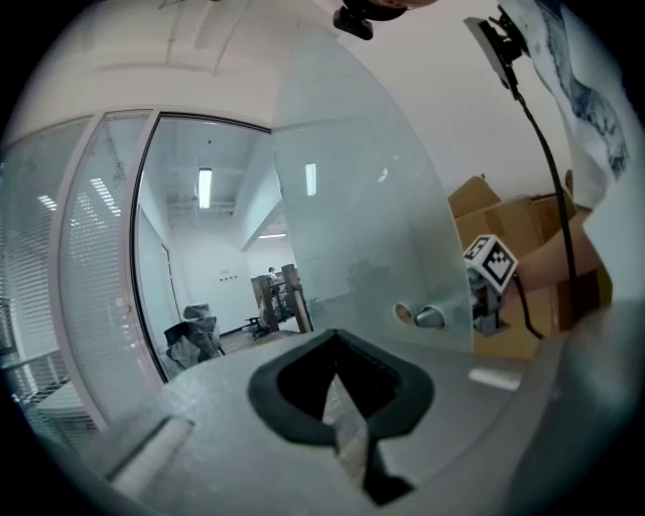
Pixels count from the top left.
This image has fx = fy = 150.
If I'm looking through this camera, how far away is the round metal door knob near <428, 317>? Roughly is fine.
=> 0.20 metres.
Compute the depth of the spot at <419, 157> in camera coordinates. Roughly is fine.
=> 0.16 metres.
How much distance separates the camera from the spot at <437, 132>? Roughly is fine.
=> 0.45 metres.
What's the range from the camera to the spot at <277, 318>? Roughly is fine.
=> 2.94 metres.
